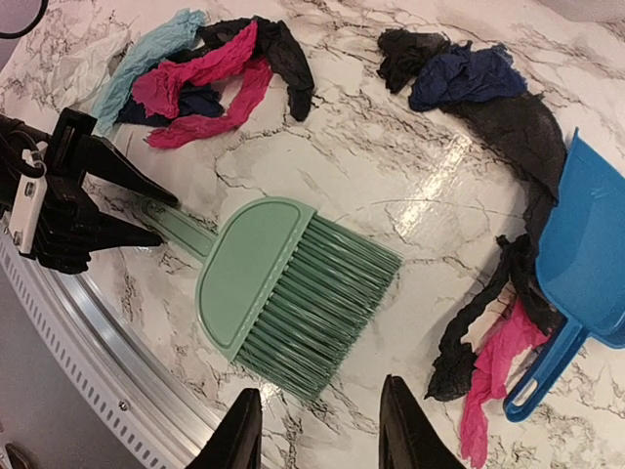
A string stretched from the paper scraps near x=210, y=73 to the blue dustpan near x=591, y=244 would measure 11.2in.
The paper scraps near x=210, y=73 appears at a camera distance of 8.5in.
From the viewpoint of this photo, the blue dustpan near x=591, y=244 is 6.4in away.
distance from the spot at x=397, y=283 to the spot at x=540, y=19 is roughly 9.4in
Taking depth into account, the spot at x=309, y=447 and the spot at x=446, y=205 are 7.8in apart.
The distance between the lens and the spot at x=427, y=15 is 8.1in.
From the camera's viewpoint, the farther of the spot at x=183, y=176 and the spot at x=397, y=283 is the spot at x=183, y=176.
